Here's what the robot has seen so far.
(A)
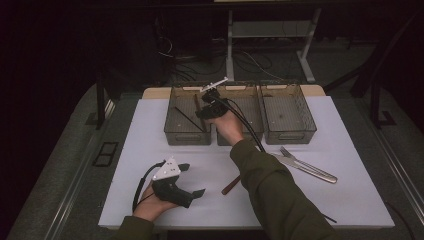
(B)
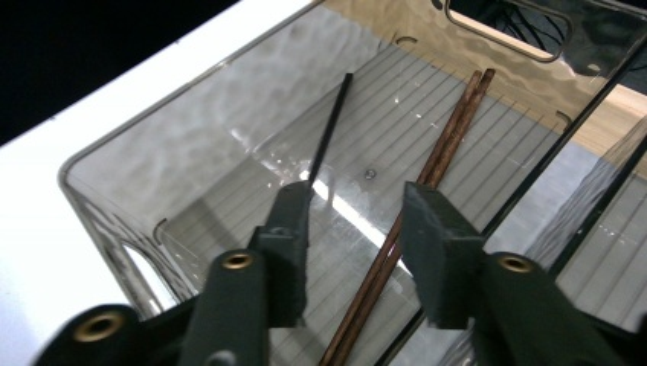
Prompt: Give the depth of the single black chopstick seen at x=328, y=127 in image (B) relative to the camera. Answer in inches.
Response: 9.5

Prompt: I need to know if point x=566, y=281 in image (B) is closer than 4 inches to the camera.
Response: no

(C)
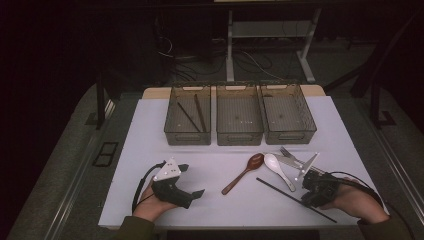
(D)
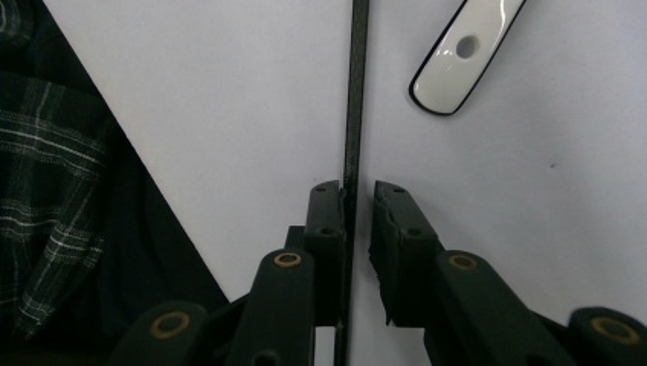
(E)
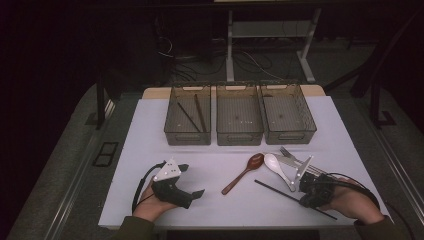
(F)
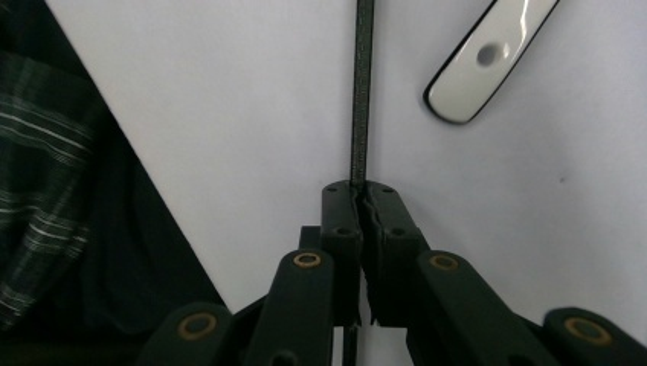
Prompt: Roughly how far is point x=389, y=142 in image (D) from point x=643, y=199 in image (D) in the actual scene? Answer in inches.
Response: 3.0

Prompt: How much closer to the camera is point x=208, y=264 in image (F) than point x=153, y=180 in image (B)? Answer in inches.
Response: 3.1

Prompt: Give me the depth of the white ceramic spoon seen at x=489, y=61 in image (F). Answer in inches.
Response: 3.7

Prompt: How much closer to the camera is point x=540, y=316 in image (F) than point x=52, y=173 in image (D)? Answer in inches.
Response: 3.5

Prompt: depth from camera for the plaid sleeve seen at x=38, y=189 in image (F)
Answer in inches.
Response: 7.4

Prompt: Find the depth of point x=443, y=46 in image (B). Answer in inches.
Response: 10.4

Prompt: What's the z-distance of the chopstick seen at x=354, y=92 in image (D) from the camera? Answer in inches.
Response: 4.1

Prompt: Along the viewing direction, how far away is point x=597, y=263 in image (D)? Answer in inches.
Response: 4.0

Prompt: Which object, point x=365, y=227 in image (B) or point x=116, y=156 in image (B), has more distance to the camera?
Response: point x=365, y=227 in image (B)

